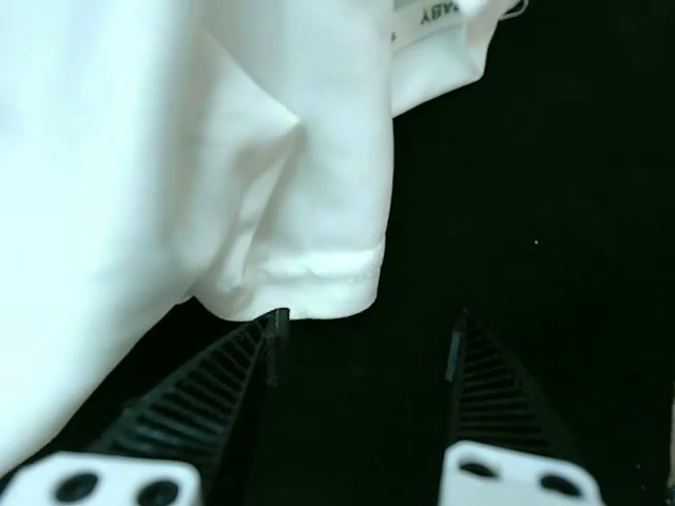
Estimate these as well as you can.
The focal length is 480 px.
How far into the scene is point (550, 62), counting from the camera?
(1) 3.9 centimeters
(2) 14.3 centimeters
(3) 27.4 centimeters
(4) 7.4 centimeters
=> (2) 14.3 centimeters
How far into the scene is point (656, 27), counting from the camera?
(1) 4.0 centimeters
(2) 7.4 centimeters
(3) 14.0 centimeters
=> (3) 14.0 centimeters
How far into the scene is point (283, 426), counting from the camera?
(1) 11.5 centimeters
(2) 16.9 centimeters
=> (2) 16.9 centimeters
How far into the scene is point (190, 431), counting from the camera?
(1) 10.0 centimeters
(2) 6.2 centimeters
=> (1) 10.0 centimeters
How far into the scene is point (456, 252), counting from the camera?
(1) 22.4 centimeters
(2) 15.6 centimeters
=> (2) 15.6 centimeters
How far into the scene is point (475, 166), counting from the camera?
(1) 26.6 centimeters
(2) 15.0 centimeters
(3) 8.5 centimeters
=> (2) 15.0 centimeters
